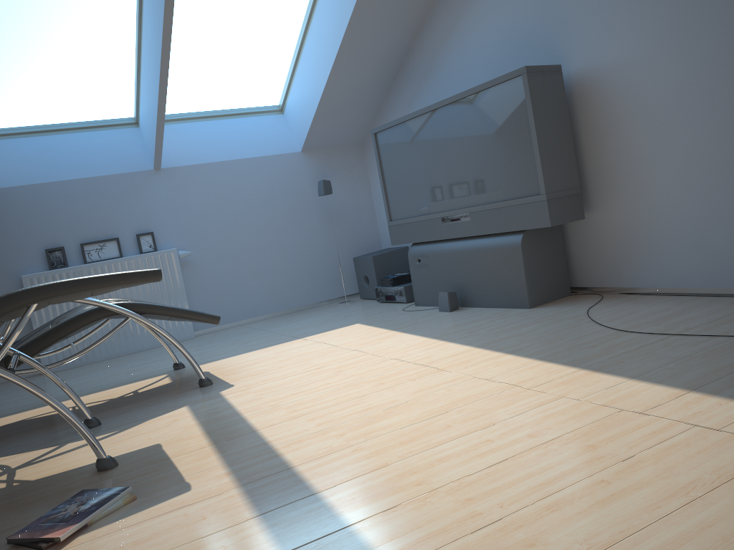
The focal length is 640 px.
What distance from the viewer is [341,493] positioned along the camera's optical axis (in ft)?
5.75

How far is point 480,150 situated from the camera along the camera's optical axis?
163 inches

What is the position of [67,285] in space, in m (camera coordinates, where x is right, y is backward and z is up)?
(-1.10, -2.35, -0.04)

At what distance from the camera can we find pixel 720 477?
1456 millimetres

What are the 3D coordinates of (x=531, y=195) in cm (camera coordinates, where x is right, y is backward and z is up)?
(100, -387, 48)

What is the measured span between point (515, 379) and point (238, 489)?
1.18 m

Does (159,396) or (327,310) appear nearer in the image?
(159,396)

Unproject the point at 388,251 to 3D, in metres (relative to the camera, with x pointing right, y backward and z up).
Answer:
(0.20, -5.90, 0.22)

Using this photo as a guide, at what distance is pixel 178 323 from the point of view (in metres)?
5.47

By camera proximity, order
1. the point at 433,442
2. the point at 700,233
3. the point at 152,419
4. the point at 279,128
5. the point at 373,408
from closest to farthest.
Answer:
the point at 433,442, the point at 373,408, the point at 152,419, the point at 700,233, the point at 279,128

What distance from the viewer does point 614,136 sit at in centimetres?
374

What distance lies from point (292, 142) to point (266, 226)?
0.87m

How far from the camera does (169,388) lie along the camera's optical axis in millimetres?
3594

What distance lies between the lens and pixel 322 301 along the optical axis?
621cm

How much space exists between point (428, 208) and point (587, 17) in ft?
5.42

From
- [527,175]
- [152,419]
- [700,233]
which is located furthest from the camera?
[527,175]

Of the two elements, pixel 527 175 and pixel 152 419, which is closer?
pixel 152 419

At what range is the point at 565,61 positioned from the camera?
3.95 meters

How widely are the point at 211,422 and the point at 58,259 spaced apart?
3100mm

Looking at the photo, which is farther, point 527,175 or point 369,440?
point 527,175

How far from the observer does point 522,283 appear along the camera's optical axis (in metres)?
4.01

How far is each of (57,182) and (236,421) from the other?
3.46 metres

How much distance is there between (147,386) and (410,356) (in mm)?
1629
